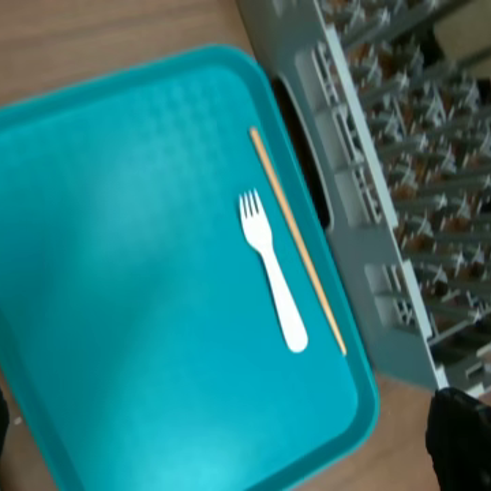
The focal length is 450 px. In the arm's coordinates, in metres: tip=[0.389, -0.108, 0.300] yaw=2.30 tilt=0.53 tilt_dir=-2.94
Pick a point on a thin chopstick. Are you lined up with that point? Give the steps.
Thin chopstick: at (254, 131)
Going straight down, the gripper lands at: (117, 284)
Offset right in the picture ~ 0.122 m
Offset up in the picture ~ 0.141 m
Picture right, in the arm's axes = (cos(yaw), sin(yaw)) = (cos(2.30), sin(2.30)) = (-0.666, 0.746)
Picture up, in the arm's axes = (-sin(yaw), cos(yaw)) = (-0.746, -0.666)
Move = offset right * picture right + offset up * picture up = 0.122 * (-0.666, 0.746) + 0.141 * (-0.746, -0.666) = (-0.186, -0.003) m
New position = tip + move = (0.389, -0.108) + (-0.186, -0.003) = (0.203, -0.111) m
Distance to move = sqrt((-0.186)**2 + (-0.003)**2) = 0.186 m
Lined up (within 0.02 m)? 0.186 >= 0.02, so no
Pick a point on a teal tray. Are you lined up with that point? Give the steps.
Teal tray: at (85, 182)
Going straight down, the gripper lands at: (117, 284)
Offset right in the picture ~ -0.028 m
Offset up in the picture ~ 0.088 m
Picture right, in the arm's axes = (cos(yaw), sin(yaw)) = (cos(2.30), sin(2.30)) = (-0.666, 0.746)
Picture up, in the arm's axes = (-sin(yaw), cos(yaw)) = (-0.746, -0.666)
Move = offset right * picture right + offset up * picture up = -0.028 * (-0.666, 0.746) + 0.088 * (-0.746, -0.666) = (-0.047, -0.079) m
New position = tip + move = (0.389, -0.108) + (-0.047, -0.079) = (0.342, -0.187) m
Distance to move = sqrt((-0.047)**2 + (-0.079)**2) = 0.092 m
Lined up (within 0.02 m)? 0.092 >= 0.02, so no
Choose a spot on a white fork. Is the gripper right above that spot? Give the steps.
White fork: at (254, 220)
Going straight down, the gripper lands at: (117, 284)
Offset right in the picture ~ 0.123 m
Offset up in the picture ~ 0.059 m
Picture right, in the arm's axes = (cos(yaw), sin(yaw)) = (cos(2.30), sin(2.30)) = (-0.666, 0.746)
Picture up, in the arm's axes = (-sin(yaw), cos(yaw)) = (-0.746, -0.666)
Move = offset right * picture right + offset up * picture up = 0.123 * (-0.666, 0.746) + 0.059 * (-0.746, -0.666) = (-0.126, 0.052) m
New position = tip + move = (0.389, -0.108) + (-0.126, 0.052) = (0.263, -0.056) m
Distance to move = sqrt((-0.126)**2 + 0.052**2) = 0.136 m
Lined up (within 0.02 m)? 0.136 >= 0.02, so no
